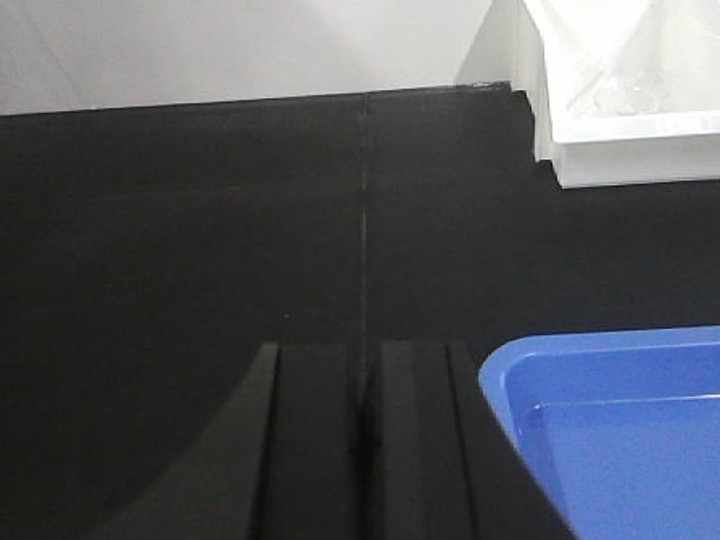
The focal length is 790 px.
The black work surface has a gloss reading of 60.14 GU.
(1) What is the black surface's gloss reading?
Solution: 60.14 GU
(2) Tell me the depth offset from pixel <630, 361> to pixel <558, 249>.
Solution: Looks like 12.1 cm.
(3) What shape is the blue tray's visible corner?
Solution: Rounded
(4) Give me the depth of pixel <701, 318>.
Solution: That's 47.8 cm.
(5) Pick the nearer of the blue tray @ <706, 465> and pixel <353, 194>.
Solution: That's the blue tray @ <706, 465>.
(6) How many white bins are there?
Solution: One
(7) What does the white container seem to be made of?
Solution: It seems to be made of plastic.
